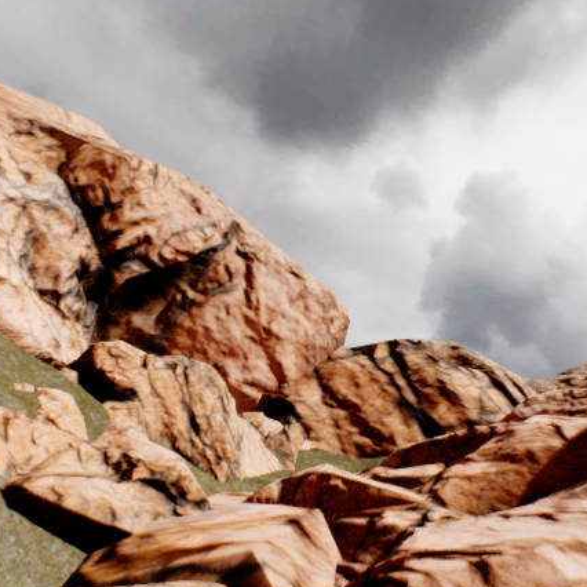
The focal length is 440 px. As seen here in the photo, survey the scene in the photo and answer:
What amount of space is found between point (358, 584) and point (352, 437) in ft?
79.4

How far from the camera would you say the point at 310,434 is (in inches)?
1247

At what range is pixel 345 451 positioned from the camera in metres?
30.8

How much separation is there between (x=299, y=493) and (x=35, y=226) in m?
22.0

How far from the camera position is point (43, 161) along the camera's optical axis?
98.1 feet

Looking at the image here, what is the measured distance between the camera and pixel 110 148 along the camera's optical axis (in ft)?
107

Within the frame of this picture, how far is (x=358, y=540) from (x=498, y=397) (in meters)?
28.8

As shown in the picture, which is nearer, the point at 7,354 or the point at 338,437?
the point at 7,354

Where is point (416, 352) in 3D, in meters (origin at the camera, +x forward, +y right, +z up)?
(39.25, 10.91, -5.24)

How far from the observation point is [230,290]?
118 feet

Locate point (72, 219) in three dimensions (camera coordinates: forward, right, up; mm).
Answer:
(28382, -14313, 4735)

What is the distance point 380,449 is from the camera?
30.9m

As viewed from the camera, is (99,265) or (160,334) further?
(160,334)

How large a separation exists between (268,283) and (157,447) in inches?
918

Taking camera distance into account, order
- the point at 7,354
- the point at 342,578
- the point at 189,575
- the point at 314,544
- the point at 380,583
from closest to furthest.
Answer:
the point at 380,583 < the point at 189,575 < the point at 342,578 < the point at 314,544 < the point at 7,354

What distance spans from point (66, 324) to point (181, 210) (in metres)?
11.6

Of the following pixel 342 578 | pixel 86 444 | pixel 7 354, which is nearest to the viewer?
pixel 342 578

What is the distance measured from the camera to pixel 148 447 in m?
15.2

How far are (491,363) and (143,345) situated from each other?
31.7 m

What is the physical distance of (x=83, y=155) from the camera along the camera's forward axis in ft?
101

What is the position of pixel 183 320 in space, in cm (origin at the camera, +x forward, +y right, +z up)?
(3356, -839, -208)

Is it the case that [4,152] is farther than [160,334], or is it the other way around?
[160,334]

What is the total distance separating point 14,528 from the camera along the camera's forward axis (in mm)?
9676
